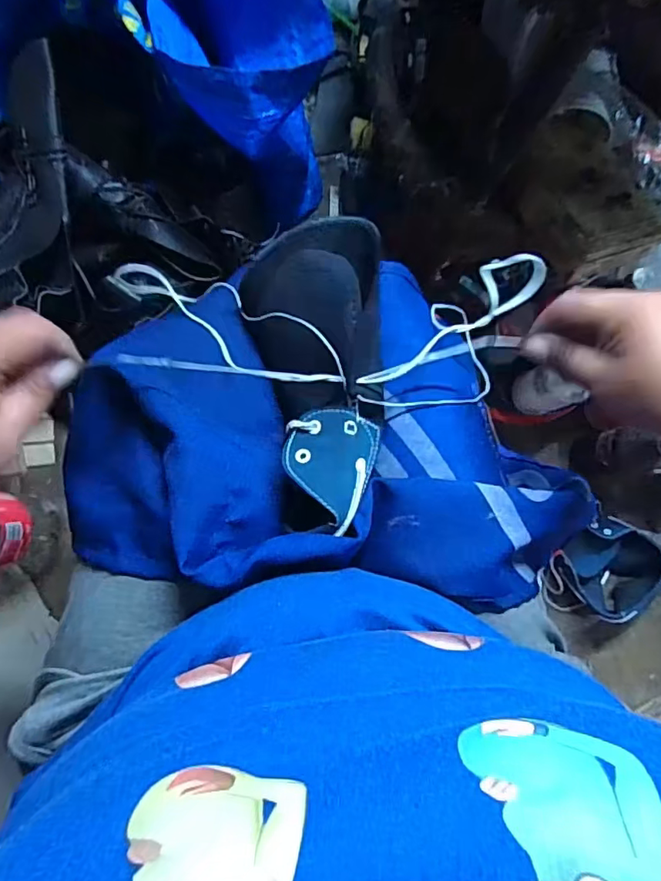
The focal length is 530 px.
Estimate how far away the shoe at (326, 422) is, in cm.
34.3
